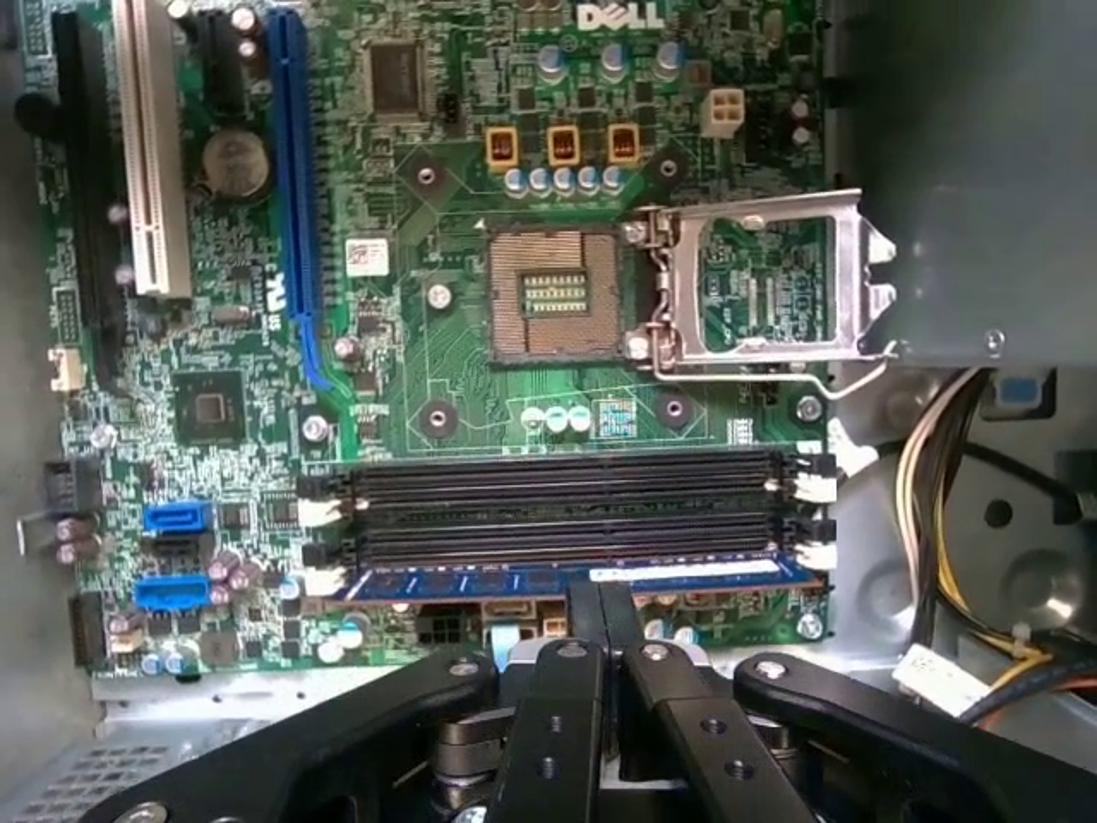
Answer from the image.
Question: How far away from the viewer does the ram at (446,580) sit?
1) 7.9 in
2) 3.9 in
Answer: 1

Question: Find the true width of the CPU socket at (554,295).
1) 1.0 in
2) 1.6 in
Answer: 2

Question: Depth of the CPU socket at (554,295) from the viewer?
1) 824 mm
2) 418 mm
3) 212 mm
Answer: 3

